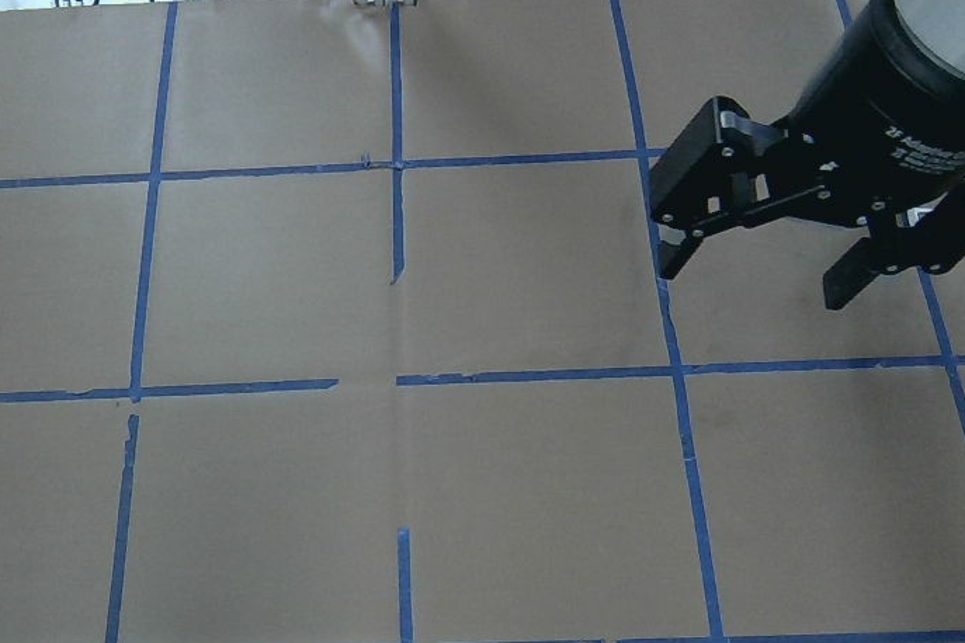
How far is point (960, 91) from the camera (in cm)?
36.6
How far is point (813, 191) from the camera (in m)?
0.422
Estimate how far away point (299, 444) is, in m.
0.864
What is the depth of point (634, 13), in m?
1.043
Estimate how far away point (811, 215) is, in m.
0.447
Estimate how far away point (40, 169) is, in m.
1.002
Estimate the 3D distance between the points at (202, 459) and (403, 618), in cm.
22.5
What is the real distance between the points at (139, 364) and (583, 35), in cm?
57.5
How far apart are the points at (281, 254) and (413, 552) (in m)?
0.321
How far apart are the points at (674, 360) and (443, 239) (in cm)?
24.4
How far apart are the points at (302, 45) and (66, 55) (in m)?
0.257
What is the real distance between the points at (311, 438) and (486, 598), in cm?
20.6
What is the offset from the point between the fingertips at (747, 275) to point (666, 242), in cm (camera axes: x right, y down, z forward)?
-5.1, -1.3, -2.9
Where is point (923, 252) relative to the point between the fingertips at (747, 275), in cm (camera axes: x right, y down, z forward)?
6.7, -0.6, -4.4
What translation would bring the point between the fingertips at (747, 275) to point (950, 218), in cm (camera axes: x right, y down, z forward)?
7.0, -1.9, -6.1
